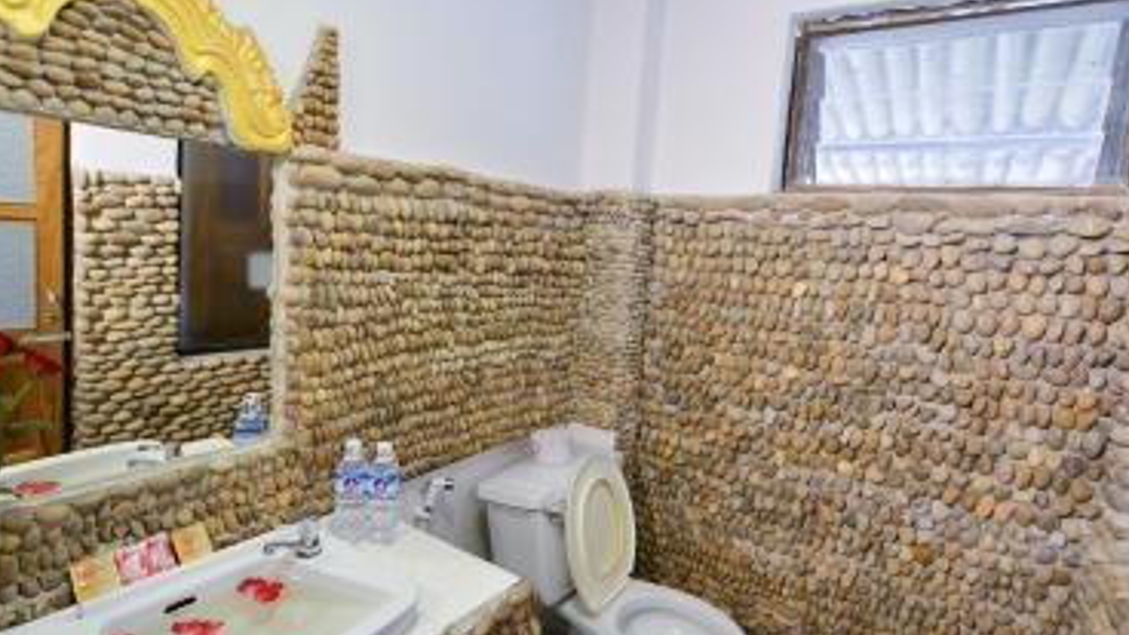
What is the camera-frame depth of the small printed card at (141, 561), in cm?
122.0
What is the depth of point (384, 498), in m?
1.509
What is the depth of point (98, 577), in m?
1.150
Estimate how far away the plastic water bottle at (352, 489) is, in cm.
150.6
